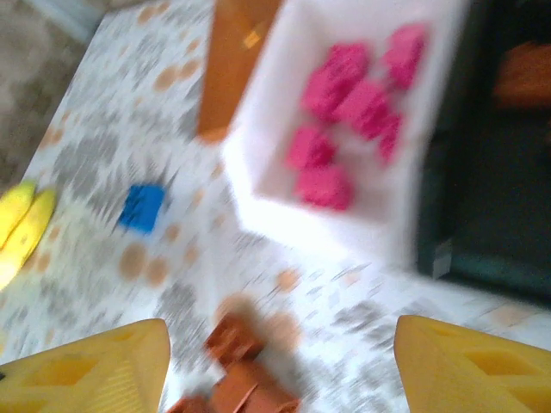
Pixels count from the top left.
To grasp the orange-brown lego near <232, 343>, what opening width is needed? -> ~3.2 centimeters
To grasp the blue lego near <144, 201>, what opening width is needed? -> ~3.5 centimeters
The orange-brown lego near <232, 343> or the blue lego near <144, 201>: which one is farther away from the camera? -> the blue lego
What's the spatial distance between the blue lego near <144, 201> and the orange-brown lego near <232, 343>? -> ~17.9 centimeters
